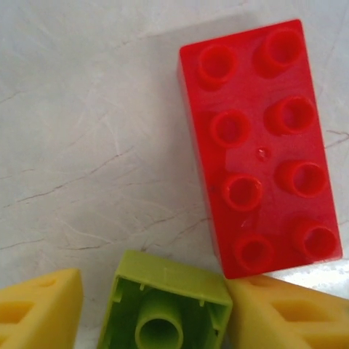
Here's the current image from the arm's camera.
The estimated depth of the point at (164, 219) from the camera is 3.8 inches.
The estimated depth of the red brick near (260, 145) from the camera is 3.0 inches.
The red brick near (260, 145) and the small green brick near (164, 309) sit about 2.0 inches from each other.
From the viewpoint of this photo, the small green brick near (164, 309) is 3.1 inches away.
